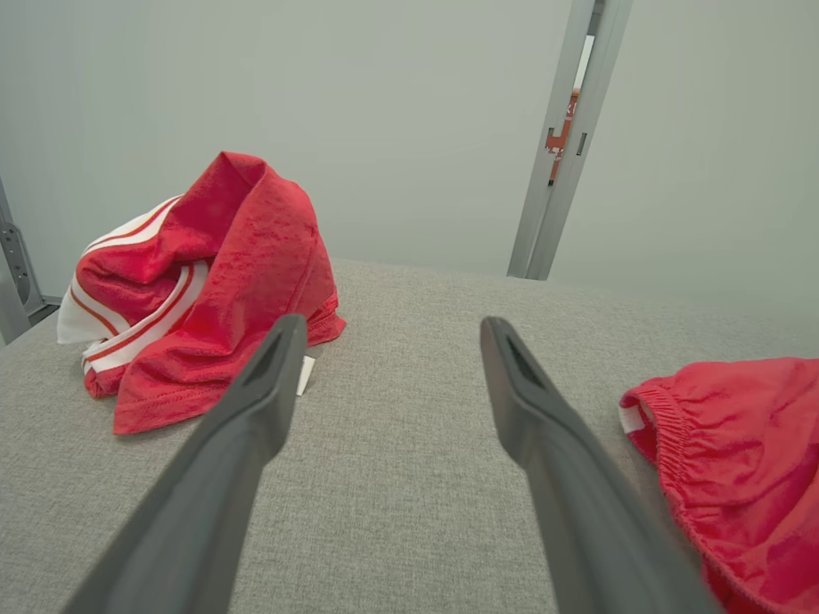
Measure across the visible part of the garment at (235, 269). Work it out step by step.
True size ≈ 16.5 cm
Edge pixels: (83, 356), (317, 223)
Apparent size = sqrt((317 - 83)^2 + (356 - 223)^2) = 269 px
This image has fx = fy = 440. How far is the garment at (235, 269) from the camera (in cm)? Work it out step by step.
Depth = focal length * true size / apparent size = 440 * 16.5 / 269 = 27.0 cm
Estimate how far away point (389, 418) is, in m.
0.274
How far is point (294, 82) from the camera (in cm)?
67.7
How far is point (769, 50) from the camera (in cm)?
60.0
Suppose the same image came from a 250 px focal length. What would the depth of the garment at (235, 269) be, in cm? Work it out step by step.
Depth = focal length * true size / apparent size = 250 * 16.5 / 269 = 15.3 cm
